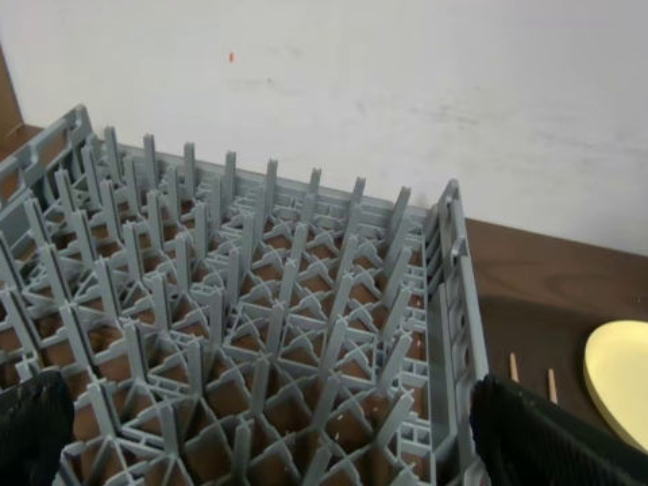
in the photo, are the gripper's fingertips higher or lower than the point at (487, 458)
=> Higher.
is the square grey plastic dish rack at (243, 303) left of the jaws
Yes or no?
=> Yes.
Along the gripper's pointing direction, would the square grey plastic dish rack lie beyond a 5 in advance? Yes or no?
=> Yes.
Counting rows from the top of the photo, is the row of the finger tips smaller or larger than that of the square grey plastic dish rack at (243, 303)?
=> Larger.
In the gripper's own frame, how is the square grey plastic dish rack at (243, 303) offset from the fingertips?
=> 0.9 in left, 7.2 in down and 12.2 in forward.
